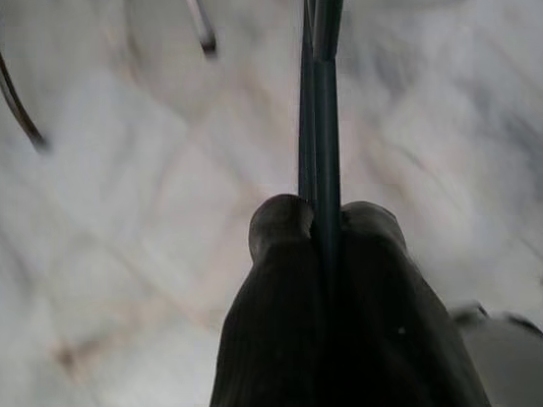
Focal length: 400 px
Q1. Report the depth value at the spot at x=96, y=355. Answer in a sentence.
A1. Relative to the camera, the spot at x=96, y=355 sits at a depth of 77.4 centimeters.

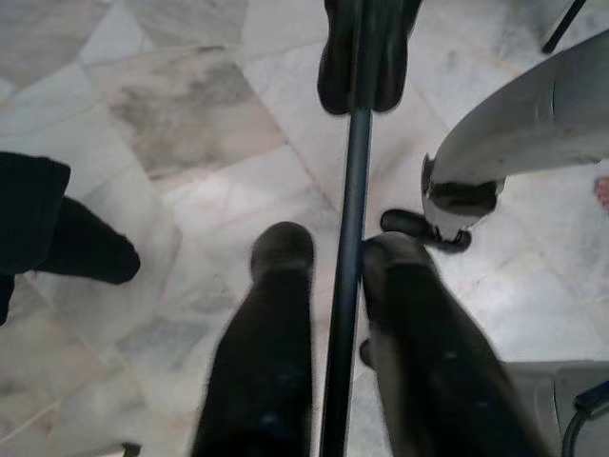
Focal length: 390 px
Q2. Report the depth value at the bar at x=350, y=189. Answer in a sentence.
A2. Relative to the camera, the bar at x=350, y=189 sits at a depth of 9.9 centimeters.

